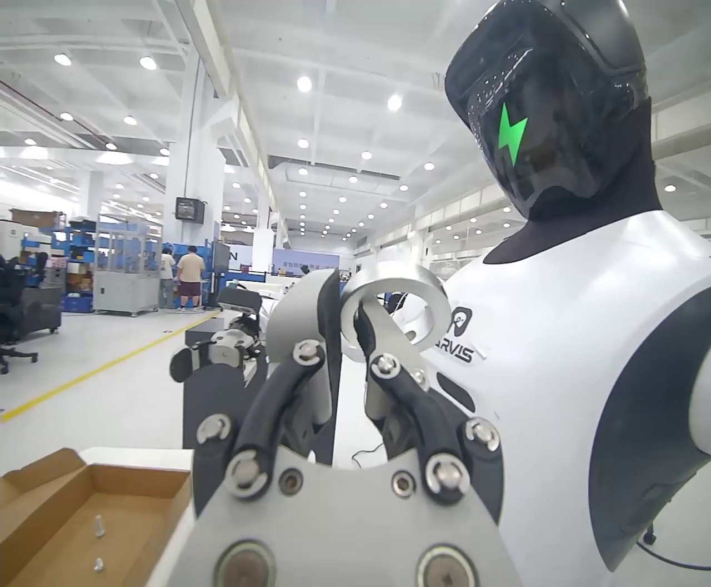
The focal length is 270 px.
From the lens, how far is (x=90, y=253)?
5067 mm

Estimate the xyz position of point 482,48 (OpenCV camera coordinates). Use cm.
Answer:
(13.9, -25.6, 25.3)

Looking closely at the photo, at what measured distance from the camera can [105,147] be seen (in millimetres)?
5959

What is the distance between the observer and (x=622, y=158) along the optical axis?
0.230m

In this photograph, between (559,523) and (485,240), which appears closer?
(559,523)

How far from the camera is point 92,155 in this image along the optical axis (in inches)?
233.60

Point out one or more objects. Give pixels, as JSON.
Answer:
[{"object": "ring", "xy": [411, 280]}]

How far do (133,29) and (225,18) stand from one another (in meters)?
1.521

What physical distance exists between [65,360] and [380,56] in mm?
6246

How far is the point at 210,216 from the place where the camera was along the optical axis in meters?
5.706

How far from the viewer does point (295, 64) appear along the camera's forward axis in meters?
4.612

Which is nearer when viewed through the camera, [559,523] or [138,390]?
[559,523]

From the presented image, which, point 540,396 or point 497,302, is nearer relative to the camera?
point 540,396

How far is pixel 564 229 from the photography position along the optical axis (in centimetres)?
26.2

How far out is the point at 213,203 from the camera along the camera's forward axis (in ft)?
18.675

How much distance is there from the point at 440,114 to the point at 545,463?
6633 mm

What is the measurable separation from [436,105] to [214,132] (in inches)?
179.76

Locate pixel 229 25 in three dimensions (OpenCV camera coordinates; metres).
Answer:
(-1.939, -4.459, 4.023)
